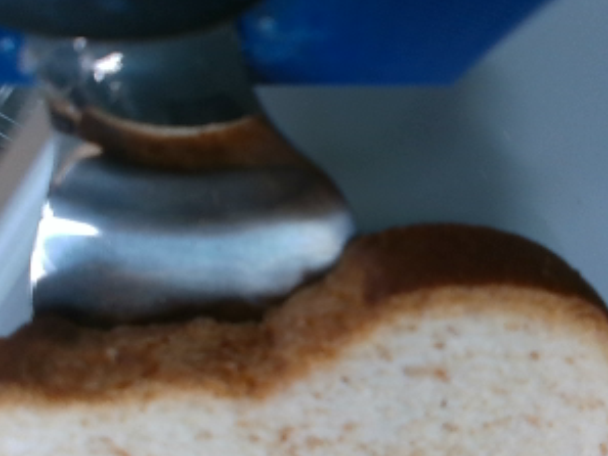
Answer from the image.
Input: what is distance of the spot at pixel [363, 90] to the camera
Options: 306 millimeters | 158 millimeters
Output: 158 millimeters
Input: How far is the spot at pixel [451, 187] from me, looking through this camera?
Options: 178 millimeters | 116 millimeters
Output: 178 millimeters
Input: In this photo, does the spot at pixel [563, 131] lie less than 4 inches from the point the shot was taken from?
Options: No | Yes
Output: No
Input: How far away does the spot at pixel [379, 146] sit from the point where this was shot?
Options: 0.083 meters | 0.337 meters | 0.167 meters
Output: 0.167 meters
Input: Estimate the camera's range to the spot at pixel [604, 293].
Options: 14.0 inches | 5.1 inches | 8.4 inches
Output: 8.4 inches
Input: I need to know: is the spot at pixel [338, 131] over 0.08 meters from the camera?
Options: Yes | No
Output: Yes
